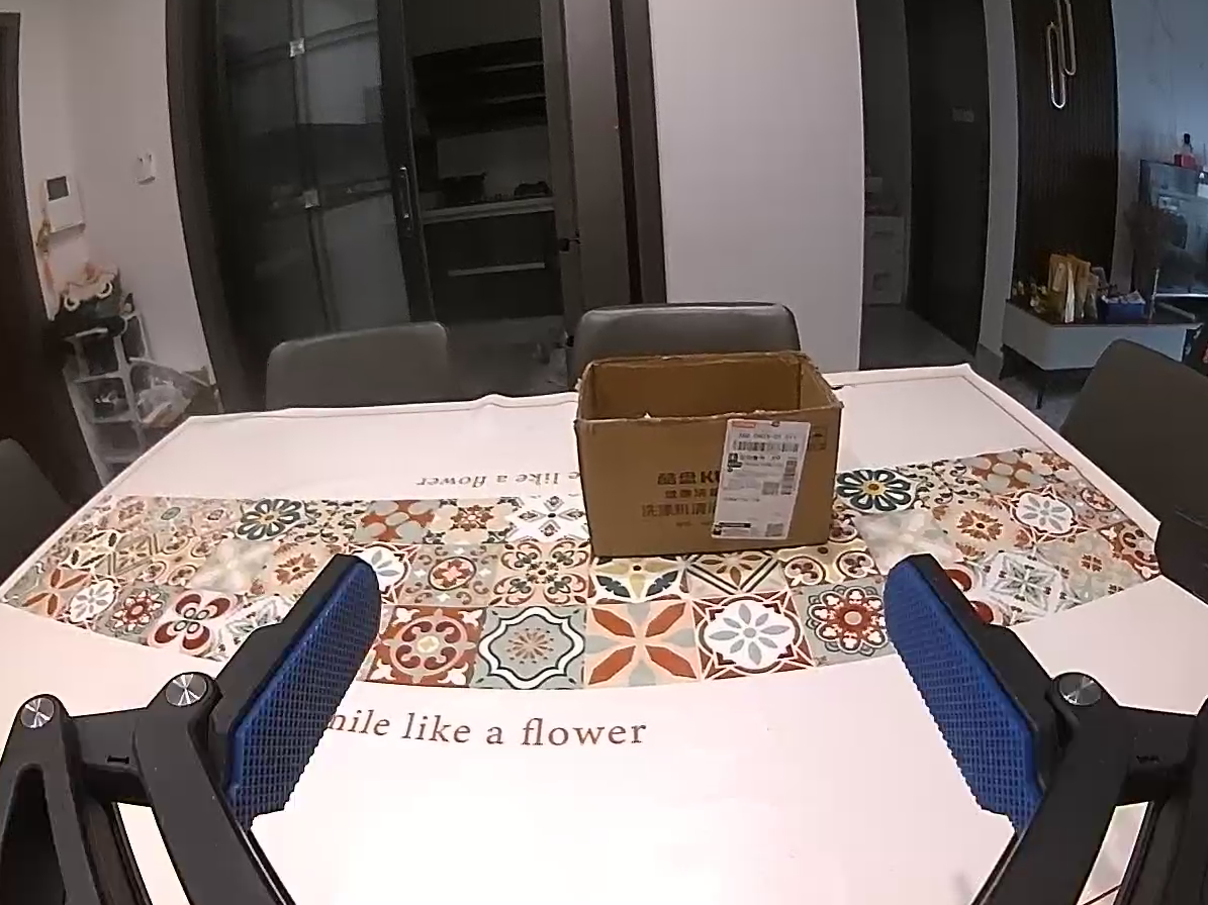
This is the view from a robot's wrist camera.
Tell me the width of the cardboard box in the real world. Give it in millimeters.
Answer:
227 mm
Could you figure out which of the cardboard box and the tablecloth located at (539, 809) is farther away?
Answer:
the cardboard box
